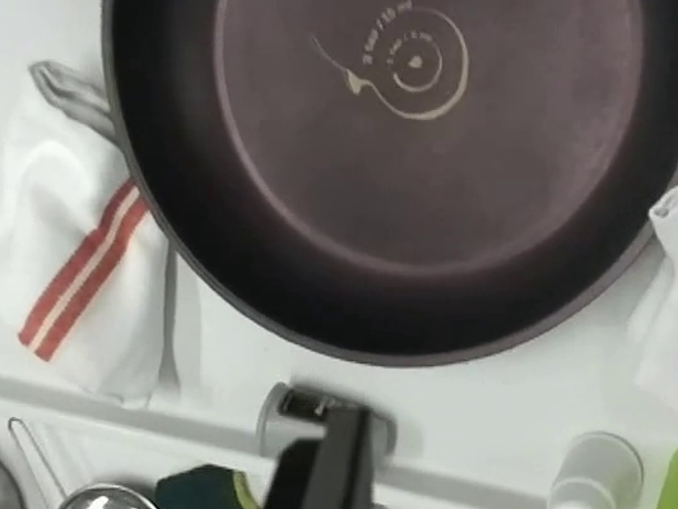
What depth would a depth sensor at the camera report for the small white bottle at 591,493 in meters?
Approx. 0.454 m.

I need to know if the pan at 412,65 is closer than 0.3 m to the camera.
No.

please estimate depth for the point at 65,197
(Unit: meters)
Approx. 0.562 m.

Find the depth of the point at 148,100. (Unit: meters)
Approx. 0.538 m.

